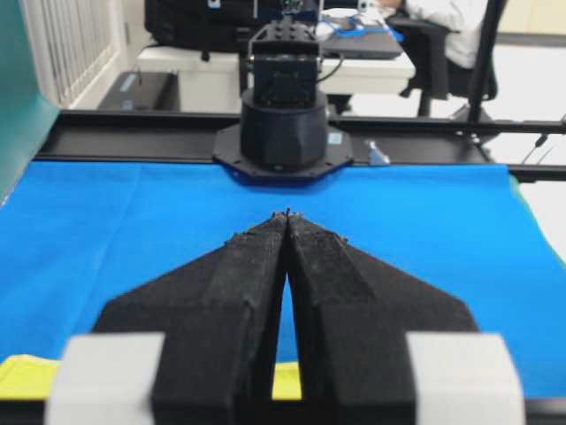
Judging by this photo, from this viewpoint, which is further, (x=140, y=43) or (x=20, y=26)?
(x=140, y=43)

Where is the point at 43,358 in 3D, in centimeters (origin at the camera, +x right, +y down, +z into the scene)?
(-3.7, 2.4, 9.0)

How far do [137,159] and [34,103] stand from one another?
0.195 meters

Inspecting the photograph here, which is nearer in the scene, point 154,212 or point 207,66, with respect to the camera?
point 154,212

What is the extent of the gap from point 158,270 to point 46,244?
0.544 meters

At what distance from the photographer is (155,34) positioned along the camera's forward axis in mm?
1450

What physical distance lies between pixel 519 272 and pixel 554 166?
0.791 m

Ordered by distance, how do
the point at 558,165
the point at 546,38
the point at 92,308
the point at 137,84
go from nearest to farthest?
the point at 92,308 < the point at 558,165 < the point at 137,84 < the point at 546,38

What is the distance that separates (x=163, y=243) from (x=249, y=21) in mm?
1302

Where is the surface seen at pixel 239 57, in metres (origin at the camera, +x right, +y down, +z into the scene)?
(-0.084, -0.377, 1.406)

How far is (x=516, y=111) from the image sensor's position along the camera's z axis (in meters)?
2.703

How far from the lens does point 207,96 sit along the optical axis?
1443mm

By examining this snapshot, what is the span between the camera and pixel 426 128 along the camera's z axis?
934 mm

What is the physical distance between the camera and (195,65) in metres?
1.403

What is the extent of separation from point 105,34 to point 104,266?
1.440 meters

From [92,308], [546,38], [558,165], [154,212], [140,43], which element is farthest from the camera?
[546,38]

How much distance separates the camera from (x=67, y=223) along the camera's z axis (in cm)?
68.3

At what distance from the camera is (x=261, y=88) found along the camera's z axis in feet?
2.491

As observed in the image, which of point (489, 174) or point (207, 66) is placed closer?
point (489, 174)

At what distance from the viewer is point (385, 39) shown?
56.65 inches

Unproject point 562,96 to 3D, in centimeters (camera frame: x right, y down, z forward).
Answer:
(151.0, -59.0, 292.4)

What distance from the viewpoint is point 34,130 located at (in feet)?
2.772

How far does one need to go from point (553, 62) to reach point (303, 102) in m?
3.260
